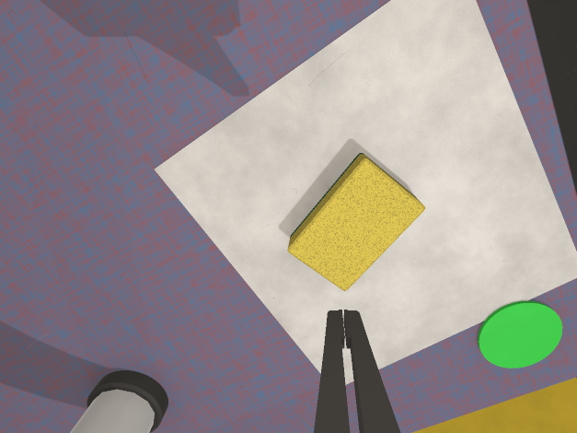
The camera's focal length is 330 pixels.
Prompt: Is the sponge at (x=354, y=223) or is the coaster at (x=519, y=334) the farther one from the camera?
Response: coaster

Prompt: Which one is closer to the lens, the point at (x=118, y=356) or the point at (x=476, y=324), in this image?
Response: point at (x=476, y=324)

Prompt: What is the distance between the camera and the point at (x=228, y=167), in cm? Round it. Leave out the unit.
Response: 31

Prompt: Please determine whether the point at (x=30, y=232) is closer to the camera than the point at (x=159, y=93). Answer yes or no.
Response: no

